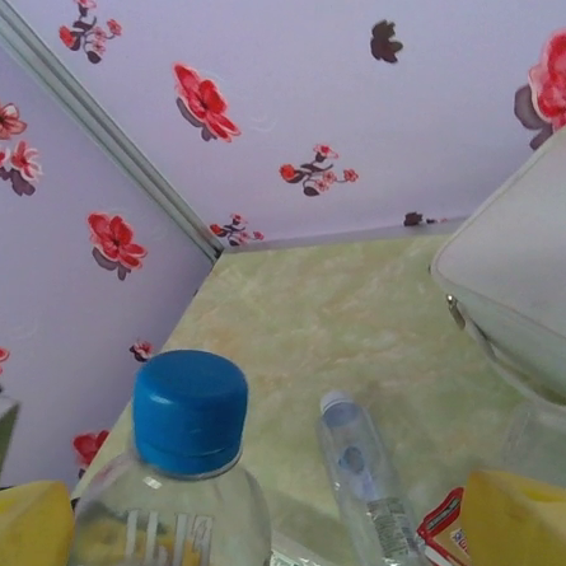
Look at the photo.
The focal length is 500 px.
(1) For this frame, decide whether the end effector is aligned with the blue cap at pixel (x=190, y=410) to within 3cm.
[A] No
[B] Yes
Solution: B
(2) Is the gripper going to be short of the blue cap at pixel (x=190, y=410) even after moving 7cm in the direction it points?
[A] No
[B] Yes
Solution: A
